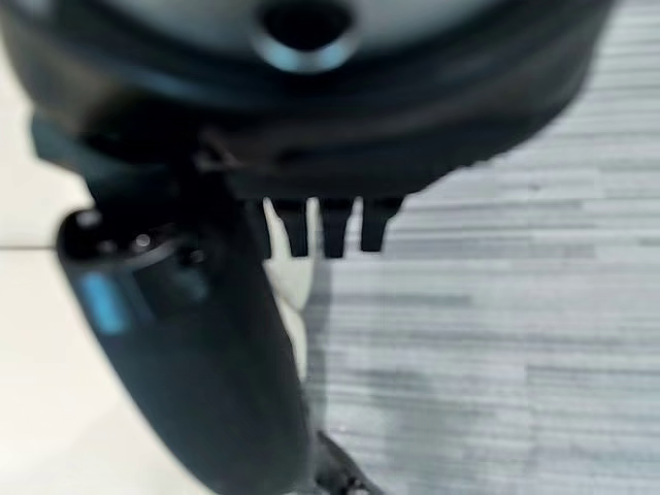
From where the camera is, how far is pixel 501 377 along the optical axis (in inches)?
22.04

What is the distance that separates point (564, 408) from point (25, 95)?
0.715 metres

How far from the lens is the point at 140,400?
70 mm

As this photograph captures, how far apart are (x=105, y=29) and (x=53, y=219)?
1.243 ft

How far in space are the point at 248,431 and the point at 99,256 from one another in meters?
0.053

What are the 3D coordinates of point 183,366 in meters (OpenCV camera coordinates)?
(-0.031, 0.023, 0.065)

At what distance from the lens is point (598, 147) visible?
670mm

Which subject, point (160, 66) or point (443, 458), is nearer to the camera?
point (160, 66)

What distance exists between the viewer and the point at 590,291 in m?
0.581

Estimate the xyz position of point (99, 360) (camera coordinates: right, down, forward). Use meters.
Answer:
(-0.193, 0.086, 0.261)

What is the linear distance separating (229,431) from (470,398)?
594 mm

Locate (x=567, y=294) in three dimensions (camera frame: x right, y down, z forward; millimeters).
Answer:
(452, 70, 588)

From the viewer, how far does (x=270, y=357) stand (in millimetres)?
77

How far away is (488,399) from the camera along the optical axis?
1.808ft

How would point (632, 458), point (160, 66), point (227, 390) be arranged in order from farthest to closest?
1. point (632, 458)
2. point (227, 390)
3. point (160, 66)

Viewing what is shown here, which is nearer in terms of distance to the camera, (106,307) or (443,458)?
(106,307)

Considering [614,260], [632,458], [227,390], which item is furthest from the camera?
[614,260]

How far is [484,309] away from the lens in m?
0.606

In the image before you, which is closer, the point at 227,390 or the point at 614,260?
the point at 227,390

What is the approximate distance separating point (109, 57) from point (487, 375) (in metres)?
0.658

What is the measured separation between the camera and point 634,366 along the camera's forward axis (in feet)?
1.729

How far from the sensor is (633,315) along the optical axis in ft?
1.818

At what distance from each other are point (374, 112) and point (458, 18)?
0.64 inches
